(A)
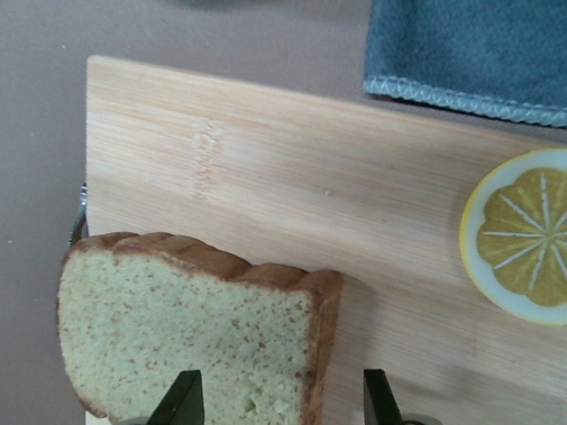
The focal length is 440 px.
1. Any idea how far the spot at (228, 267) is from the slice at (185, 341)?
About 42mm
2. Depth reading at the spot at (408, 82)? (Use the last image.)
About 150mm
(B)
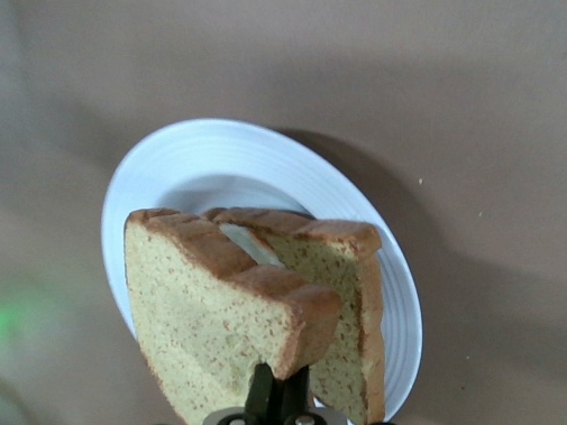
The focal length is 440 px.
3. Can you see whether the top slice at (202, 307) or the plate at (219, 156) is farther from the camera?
The plate
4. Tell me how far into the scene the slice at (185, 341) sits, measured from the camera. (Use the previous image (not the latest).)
About 196mm
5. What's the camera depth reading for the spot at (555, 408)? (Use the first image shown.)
About 147mm
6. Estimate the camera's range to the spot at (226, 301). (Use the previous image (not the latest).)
About 181mm
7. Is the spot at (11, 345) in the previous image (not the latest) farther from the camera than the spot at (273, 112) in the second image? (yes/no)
Yes
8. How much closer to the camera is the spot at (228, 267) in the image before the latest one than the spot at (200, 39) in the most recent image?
57mm
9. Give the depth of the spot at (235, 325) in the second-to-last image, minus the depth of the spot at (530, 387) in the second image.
-33mm
